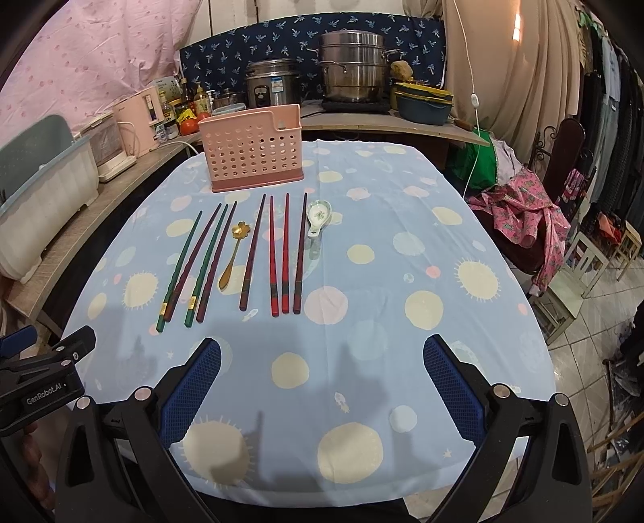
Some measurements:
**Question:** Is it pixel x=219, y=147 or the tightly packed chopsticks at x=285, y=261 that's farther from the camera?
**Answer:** pixel x=219, y=147

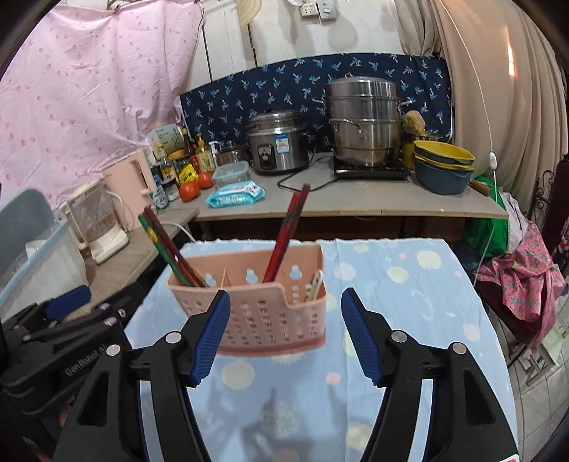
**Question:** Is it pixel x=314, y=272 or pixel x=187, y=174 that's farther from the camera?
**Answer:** pixel x=187, y=174

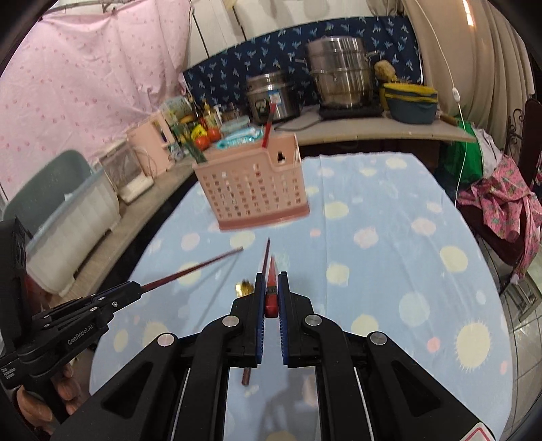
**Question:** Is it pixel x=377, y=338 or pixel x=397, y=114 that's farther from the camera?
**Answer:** pixel x=397, y=114

